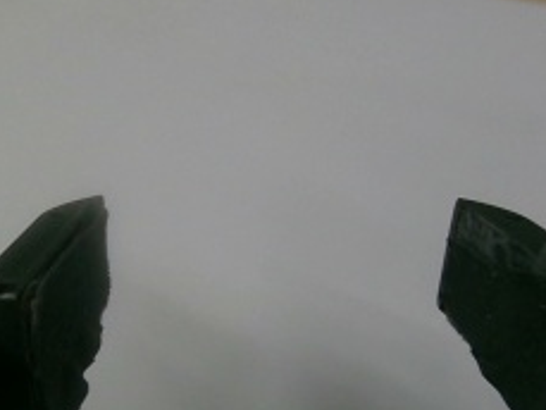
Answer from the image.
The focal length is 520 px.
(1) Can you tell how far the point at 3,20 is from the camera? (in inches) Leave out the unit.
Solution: 14
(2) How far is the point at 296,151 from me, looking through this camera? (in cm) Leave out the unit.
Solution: 26
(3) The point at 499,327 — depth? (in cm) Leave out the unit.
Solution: 9
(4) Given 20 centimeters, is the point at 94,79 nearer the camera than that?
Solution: No
